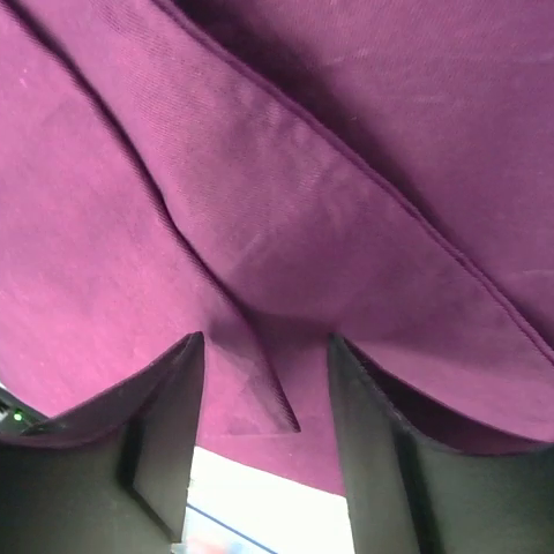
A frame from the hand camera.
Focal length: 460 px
The side of the gripper that the cloth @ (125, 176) is on is the left.
The remaining forward travel before the fingers are even with the cloth is 0.04 metres.
